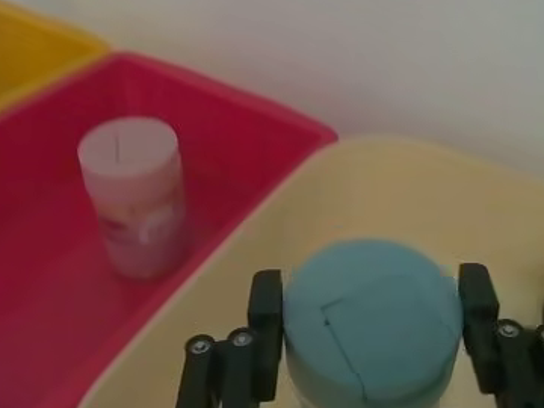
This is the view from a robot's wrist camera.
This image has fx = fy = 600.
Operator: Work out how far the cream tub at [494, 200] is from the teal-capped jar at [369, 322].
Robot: 7.4 inches.
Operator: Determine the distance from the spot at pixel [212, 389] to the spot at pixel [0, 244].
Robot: 10.7 inches.
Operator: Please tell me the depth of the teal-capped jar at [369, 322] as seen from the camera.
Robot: 6.3 inches.
